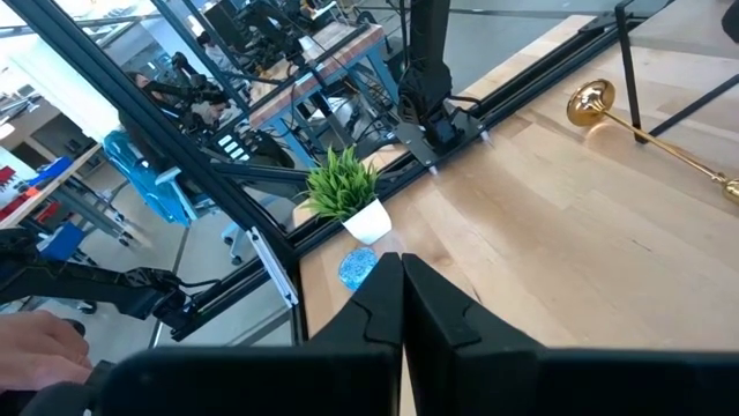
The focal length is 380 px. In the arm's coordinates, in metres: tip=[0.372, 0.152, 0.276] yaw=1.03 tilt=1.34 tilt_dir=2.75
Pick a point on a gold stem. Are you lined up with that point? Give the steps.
Gold stem: at (717, 177)
Where the gripper would land if it went straight down: below the image
Offset right in the image ≈ 0.214 m
Offset up in the image ≈ 0.231 m
Image right, in the arm's axes = (cos(yaw), sin(yaw)) = (cos(1.03), sin(1.03)) = (0.515, 0.857)
Image up, in the arm's axes = (-sin(yaw), cos(yaw)) = (-0.857, 0.515)
Move = offset right × image right + offset up × image up = 0.214 × (0.515, 0.857) + 0.231 × (-0.857, 0.515) = (-0.088, 0.302) m
Target = tip + move = (0.372, 0.152) + (-0.088, 0.302) = (0.284, 0.454) m
Length of the move = √((-0.088)² + 0.302²) = 0.315 m
Lined up (within 0.02 m)? 0.315 ≥ 0.02, so no
